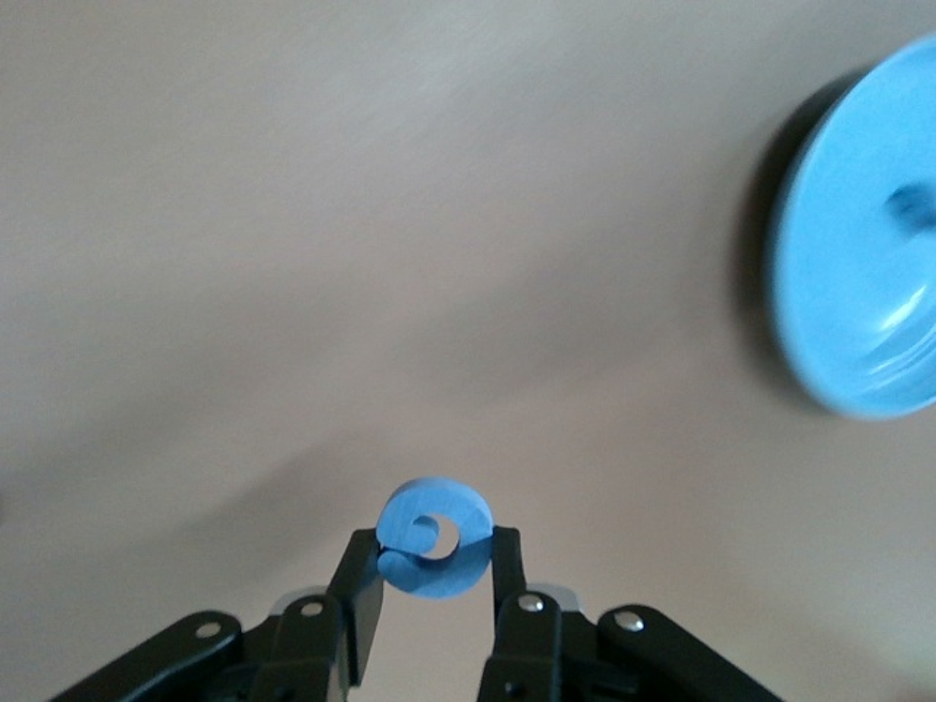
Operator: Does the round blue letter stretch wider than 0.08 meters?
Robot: No
